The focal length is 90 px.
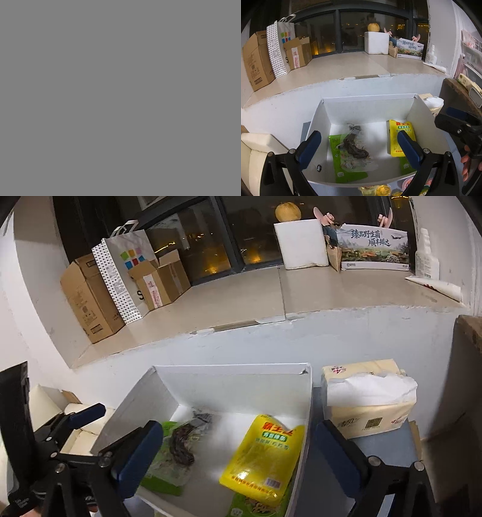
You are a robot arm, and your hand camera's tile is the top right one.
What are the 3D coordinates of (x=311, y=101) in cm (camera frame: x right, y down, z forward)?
(-18.8, -1.0, 32.4)

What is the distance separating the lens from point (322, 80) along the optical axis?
1.008ft

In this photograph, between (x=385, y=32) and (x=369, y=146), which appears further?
(x=385, y=32)

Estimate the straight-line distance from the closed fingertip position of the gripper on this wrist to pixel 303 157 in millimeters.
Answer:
86

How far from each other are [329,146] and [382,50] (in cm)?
68.6

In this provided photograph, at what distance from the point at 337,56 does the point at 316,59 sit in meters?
0.188

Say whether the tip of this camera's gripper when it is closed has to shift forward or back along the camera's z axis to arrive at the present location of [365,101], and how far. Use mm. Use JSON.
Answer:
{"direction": "forward", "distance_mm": 122}

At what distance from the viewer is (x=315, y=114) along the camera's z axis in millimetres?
198

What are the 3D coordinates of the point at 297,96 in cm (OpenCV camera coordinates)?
(-24.0, -3.1, 29.5)

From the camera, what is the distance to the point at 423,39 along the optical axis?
0.544 m

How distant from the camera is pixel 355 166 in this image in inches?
7.57

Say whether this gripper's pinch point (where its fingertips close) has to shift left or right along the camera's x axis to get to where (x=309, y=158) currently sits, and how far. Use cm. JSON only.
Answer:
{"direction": "left", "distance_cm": 5.0}

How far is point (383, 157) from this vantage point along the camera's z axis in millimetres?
220

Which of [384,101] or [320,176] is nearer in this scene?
[320,176]

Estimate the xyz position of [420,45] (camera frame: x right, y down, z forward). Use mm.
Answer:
(502, -490, 532)

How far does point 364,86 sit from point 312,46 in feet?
2.202

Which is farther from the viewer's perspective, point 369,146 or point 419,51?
point 419,51

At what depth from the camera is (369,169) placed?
0.625ft

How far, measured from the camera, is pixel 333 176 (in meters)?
0.179

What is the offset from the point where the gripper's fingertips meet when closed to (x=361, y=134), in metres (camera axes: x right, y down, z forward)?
(0.006, 0.057, 0.148)

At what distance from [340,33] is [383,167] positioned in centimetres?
87.3

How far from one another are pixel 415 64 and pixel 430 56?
240 mm

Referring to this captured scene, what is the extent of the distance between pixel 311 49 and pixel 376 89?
69.8 cm

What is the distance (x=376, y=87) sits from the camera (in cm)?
35.5

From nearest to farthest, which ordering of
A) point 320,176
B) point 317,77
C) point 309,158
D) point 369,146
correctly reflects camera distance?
point 309,158 < point 320,176 < point 369,146 < point 317,77

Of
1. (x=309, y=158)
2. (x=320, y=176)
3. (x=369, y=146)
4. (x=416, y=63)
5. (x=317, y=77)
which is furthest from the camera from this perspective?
(x=416, y=63)

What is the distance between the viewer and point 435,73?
1.326ft
